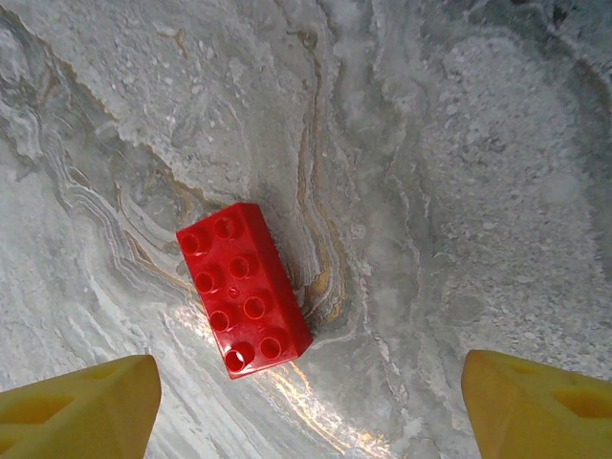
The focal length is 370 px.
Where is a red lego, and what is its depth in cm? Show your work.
Pixel: (258, 324)
Endpoints: (216, 214), (273, 364)
Size in the image = sqrt((273 - 216)**2 + (364 - 214)**2) = 160 px
Real size ~ 6.2 cm
Distance from the camera = focal length * real size / size in the image = 370 * 6.2 / 160 = 14.3 cm
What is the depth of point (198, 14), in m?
0.169
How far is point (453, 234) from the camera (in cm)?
14.1
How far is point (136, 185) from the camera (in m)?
0.180
